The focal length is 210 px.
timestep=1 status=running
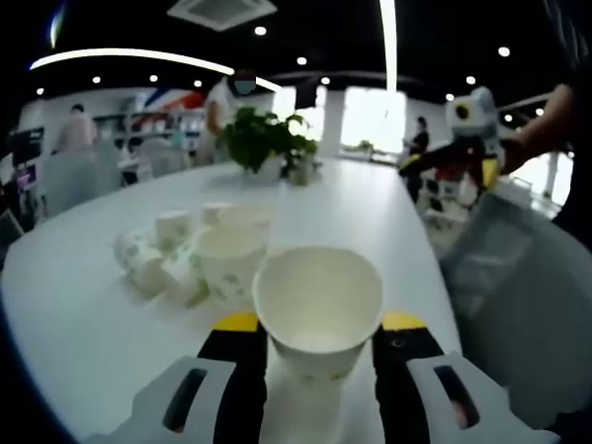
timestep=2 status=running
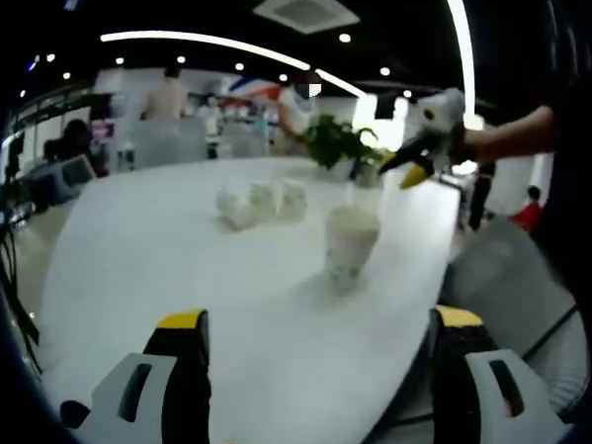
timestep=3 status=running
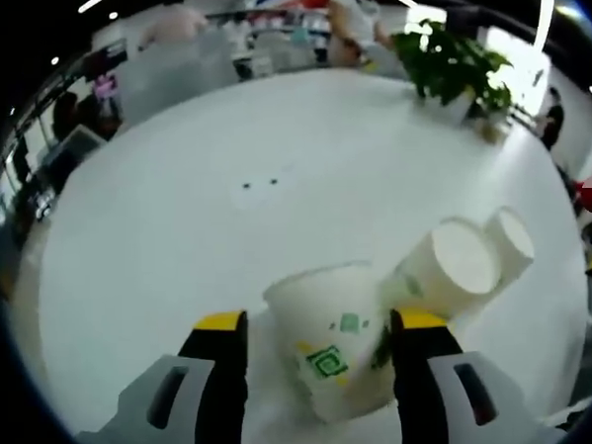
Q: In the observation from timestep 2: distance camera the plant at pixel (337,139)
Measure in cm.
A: 80 cm
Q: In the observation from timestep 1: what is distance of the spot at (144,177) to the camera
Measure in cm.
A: 195 cm
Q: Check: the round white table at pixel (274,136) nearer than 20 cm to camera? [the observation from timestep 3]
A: nope
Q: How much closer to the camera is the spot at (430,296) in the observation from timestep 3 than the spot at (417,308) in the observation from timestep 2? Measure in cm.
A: 16 cm
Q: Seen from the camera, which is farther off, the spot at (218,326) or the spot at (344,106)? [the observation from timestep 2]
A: the spot at (344,106)
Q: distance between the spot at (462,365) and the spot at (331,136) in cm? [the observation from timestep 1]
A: 543 cm
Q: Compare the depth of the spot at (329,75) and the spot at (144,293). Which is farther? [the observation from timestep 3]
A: the spot at (329,75)
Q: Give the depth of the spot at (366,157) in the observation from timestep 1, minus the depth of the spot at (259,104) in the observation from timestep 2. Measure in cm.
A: -177 cm
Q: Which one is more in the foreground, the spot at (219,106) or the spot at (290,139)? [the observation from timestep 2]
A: the spot at (290,139)
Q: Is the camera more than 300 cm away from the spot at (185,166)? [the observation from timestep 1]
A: nope
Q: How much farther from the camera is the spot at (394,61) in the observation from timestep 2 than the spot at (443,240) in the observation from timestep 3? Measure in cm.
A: 288 cm
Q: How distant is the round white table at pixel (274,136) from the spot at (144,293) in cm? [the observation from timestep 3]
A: 30 cm
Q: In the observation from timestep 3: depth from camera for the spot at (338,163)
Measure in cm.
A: 28 cm
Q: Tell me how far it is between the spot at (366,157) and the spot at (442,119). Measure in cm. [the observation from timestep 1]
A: 282 cm
